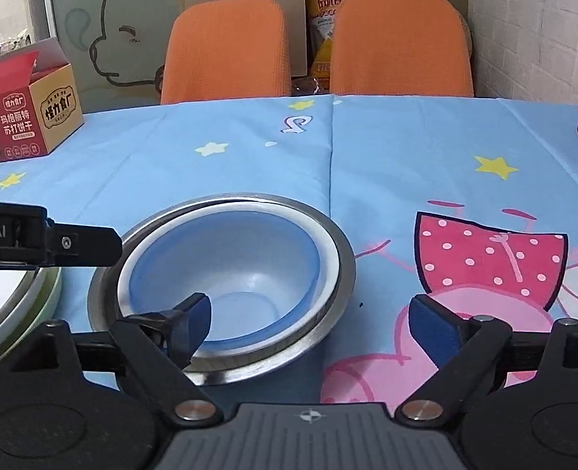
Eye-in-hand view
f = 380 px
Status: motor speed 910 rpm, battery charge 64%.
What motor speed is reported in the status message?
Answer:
910 rpm
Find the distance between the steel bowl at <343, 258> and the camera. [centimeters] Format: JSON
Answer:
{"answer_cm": 19.4}
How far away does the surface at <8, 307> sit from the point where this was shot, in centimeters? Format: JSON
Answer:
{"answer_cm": 19.0}
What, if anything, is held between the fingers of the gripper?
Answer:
Nothing is held between the gripper's fingers.
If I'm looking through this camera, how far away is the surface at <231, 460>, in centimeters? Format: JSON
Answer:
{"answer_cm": 4.8}
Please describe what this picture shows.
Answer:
A black gripper is positioned over a table with a blue and pink covering decorated with stars, on which a round metallic bowl rests, with orange chair backs visible behind it.
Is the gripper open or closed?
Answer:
The gripper is open.
